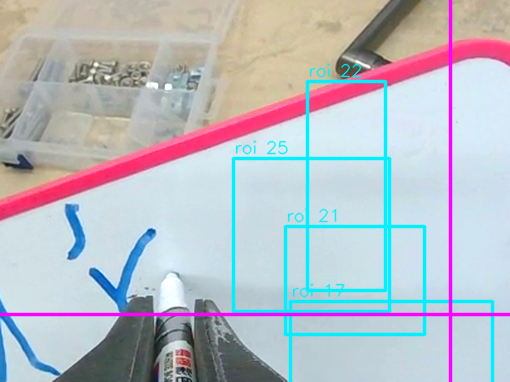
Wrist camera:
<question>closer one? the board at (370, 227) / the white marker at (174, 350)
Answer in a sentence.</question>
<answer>The nearer to the camera, of the board at (370, 227) and the white marker at (174, 350), is the white marker.</answer>
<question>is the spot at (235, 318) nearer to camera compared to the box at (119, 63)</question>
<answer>Yes.</answer>
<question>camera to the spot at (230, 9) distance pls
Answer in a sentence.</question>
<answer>The range from the camera to the spot at (230, 9) is 53.7 cm.</answer>
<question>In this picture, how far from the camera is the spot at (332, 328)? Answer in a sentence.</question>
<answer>The camera sees the spot at (332, 328) at a depth of 19.2 cm.</answer>
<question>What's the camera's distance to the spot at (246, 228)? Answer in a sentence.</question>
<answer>Relative to the camera, the spot at (246, 228) sits at a depth of 18.6 cm.</answer>
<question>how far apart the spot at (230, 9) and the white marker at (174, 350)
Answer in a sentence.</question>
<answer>Taking depth into account, the spot at (230, 9) and the white marker at (174, 350) are 47.1 cm apart.</answer>
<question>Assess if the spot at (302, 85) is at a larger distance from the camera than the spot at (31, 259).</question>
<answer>Yes.</answer>
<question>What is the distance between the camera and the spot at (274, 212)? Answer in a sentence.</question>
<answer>The image puts the spot at (274, 212) at a depth of 18.6 cm.</answer>
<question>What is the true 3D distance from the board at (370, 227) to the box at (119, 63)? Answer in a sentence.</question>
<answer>The 3D distance between the board at (370, 227) and the box at (119, 63) comes to 38.3 cm.</answer>
